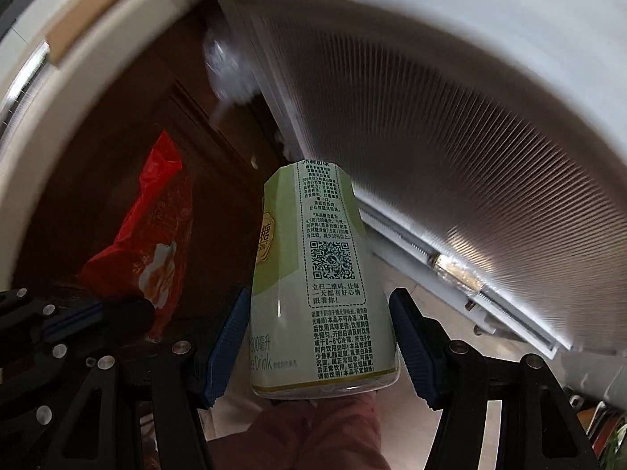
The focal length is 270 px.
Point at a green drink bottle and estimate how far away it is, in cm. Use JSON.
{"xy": [325, 277], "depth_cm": 9.8}
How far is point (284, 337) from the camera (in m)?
0.088
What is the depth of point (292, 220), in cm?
11.5
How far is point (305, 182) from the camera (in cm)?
12.7
